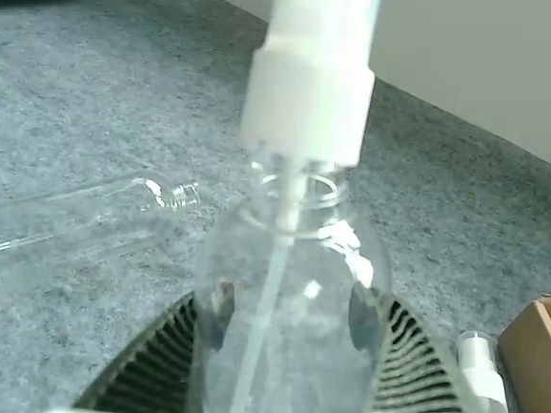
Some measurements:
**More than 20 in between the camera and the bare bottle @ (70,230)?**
Nope

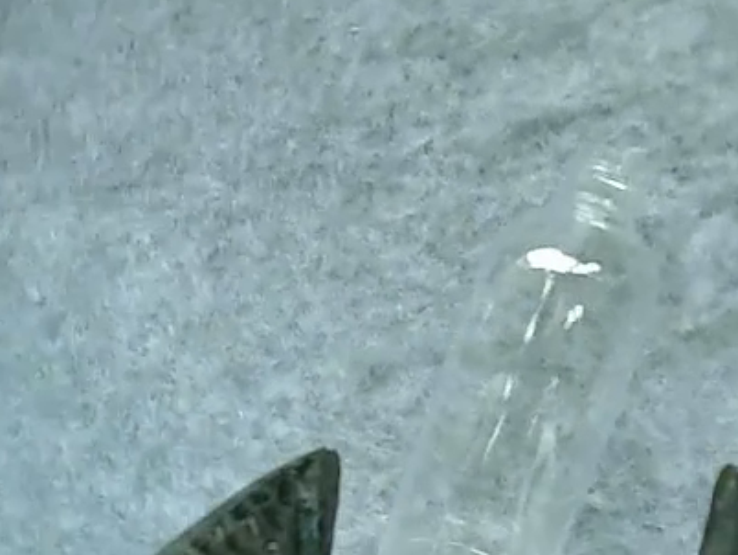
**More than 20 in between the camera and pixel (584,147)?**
Nope

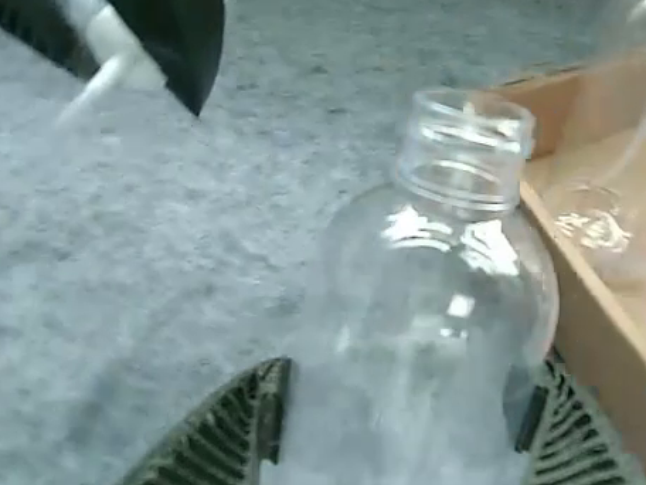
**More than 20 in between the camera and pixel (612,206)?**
Nope

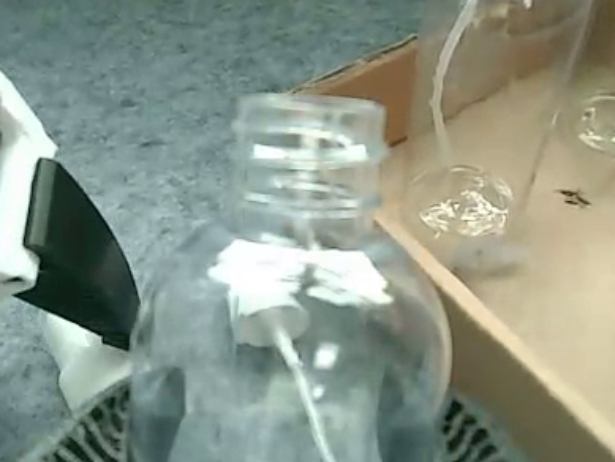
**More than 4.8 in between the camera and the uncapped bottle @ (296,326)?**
Nope

